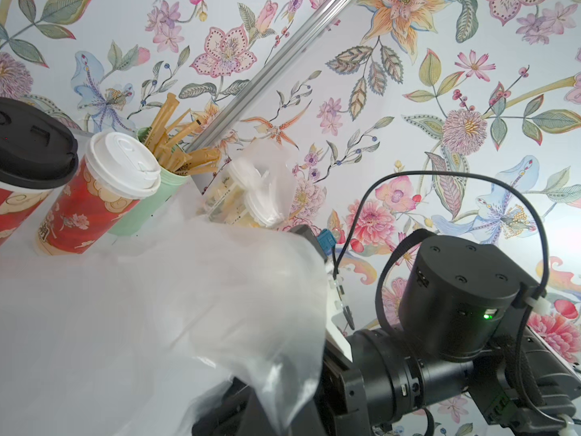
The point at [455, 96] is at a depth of 635 millimetres.
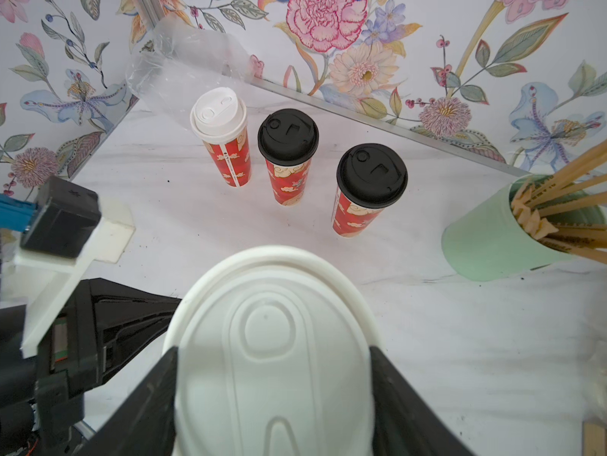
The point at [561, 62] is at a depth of 430 millimetres.
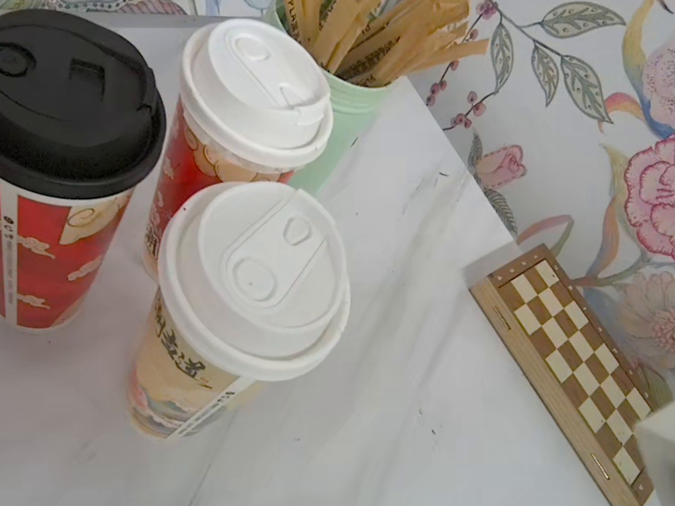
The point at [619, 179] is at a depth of 644 millimetres.
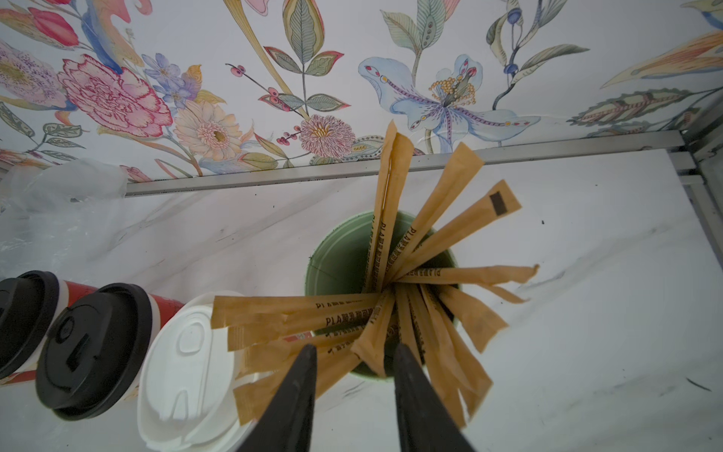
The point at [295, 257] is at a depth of 369 millimetres.
